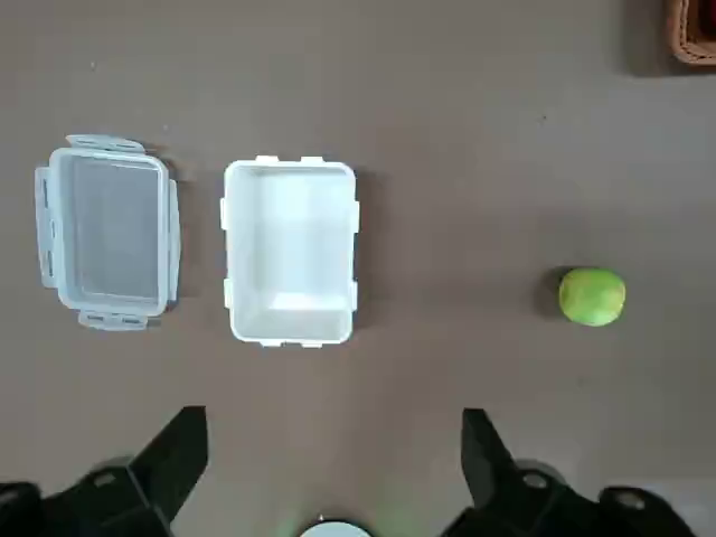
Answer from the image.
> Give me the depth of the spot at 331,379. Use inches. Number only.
26.2
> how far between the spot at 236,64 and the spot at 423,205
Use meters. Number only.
0.311
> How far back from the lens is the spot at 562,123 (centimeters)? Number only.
58.6
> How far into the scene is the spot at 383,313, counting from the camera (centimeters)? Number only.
64.3
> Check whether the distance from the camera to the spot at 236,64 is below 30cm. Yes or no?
no
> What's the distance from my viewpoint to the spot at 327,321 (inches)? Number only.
23.4
